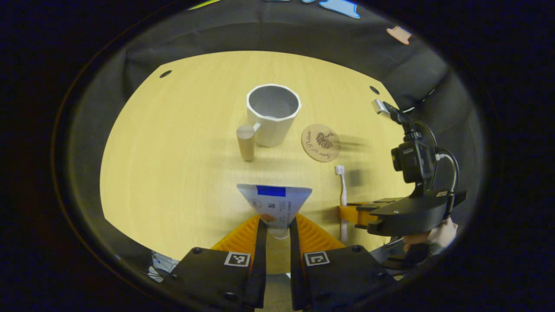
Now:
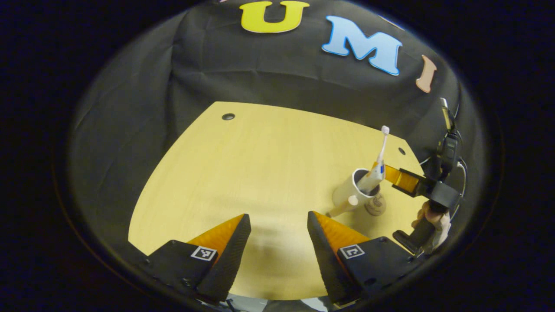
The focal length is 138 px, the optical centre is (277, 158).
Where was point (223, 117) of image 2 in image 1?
[161, 75]
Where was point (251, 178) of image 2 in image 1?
[166, 121]
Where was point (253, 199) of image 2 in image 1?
[162, 140]
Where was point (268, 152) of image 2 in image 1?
[187, 94]
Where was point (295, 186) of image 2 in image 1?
[201, 120]
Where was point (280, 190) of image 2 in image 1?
[185, 127]
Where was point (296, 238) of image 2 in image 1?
[191, 177]
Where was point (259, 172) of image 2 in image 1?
[173, 114]
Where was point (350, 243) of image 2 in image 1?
on the gripper
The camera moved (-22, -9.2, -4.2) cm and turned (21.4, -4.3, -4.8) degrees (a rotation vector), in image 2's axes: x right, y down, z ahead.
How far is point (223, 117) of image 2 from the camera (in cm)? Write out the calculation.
Match in image 1: (161, 75)
Lens distortion: too large to triangulate
Depth ≈ 60.1 cm
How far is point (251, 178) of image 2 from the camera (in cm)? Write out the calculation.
Match in image 1: (166, 121)
Lens distortion: too large to triangulate
Depth ≈ 38.8 cm
